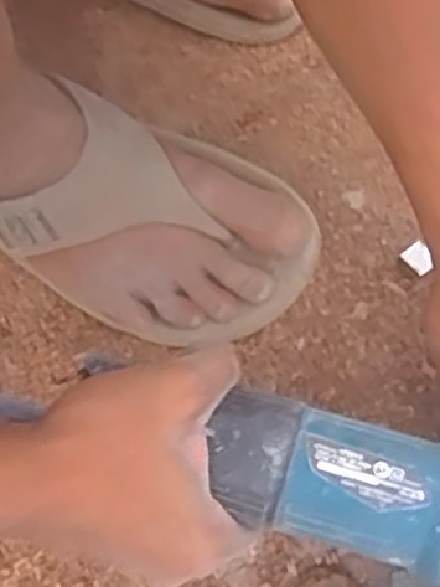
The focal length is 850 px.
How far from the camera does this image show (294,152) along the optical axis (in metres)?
0.556

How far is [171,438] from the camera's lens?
342 mm

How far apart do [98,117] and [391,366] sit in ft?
0.712

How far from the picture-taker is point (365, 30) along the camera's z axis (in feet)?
1.077

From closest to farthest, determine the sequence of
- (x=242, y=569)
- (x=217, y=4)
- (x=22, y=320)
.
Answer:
1. (x=242, y=569)
2. (x=22, y=320)
3. (x=217, y=4)

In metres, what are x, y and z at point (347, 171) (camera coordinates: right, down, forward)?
(0.084, -0.079, 0.549)

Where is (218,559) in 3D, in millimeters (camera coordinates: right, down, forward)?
(0, 113, 358)

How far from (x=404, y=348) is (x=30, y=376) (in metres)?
0.223

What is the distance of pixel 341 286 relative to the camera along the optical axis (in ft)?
1.669

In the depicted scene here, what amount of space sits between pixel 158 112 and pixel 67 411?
10.41 inches

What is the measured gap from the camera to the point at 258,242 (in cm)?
48.4

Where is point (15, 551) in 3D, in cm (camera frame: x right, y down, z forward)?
(-11.7, 14.8, 49.0)

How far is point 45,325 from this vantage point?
520mm

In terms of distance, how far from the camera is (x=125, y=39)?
0.585 meters

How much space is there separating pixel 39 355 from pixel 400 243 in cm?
23.0

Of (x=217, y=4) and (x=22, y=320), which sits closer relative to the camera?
(x=22, y=320)

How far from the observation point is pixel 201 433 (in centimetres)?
35.7

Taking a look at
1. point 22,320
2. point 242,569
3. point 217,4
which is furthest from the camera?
point 217,4

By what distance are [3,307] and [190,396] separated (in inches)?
8.60

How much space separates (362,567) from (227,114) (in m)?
0.301

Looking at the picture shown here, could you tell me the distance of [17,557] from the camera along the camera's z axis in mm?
490
